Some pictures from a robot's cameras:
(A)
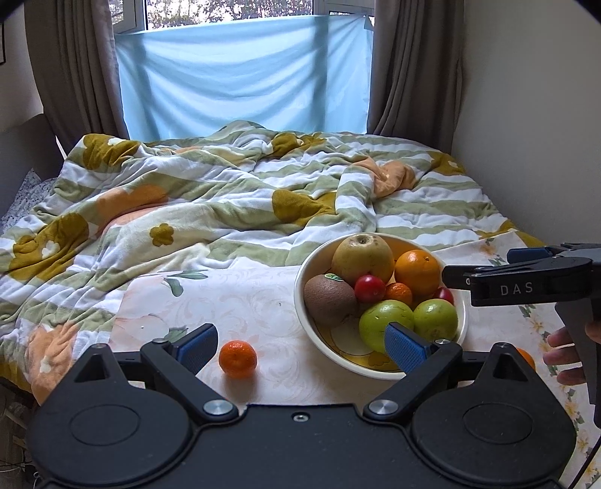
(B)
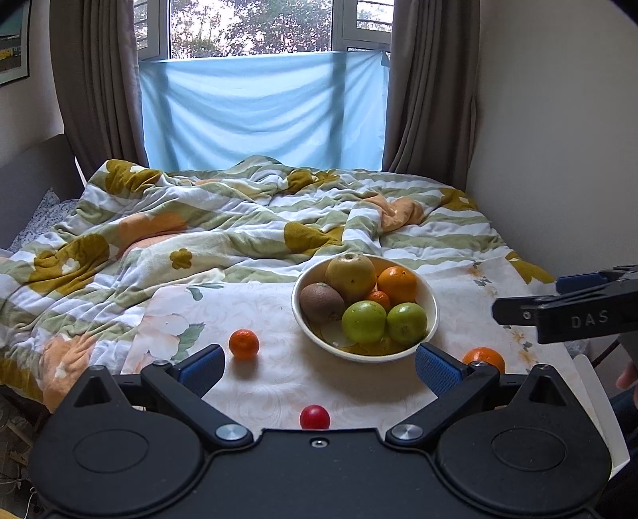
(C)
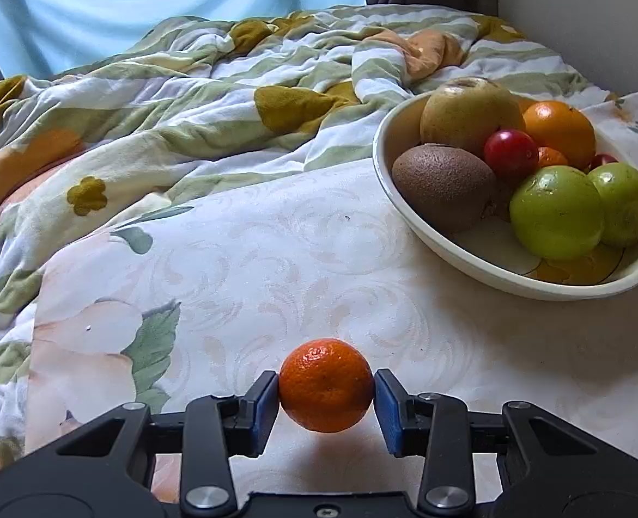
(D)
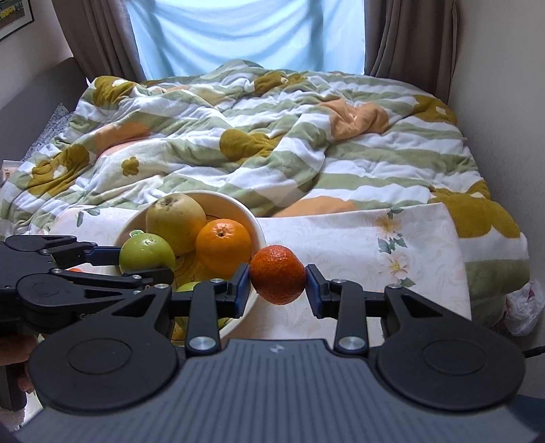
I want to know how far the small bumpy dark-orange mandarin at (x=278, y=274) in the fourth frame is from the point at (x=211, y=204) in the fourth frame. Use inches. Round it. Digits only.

8

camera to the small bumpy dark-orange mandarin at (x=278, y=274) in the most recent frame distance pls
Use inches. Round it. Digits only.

5

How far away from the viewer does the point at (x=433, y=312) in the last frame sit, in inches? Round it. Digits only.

3

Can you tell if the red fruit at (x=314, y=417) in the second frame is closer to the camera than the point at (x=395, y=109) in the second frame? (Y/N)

Y

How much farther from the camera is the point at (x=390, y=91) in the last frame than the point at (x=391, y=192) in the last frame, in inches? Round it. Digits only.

14

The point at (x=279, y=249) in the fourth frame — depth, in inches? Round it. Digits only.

5

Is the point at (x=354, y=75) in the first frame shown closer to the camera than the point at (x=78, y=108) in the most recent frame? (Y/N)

N

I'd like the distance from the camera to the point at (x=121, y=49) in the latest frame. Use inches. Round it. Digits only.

41

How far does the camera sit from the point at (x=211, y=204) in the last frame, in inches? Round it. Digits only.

12

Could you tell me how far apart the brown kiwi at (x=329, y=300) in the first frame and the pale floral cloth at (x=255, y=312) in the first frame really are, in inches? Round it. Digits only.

4

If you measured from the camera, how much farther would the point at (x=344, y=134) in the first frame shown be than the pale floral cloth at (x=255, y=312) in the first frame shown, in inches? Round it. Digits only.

34

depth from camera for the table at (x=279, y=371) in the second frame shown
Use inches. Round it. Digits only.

13

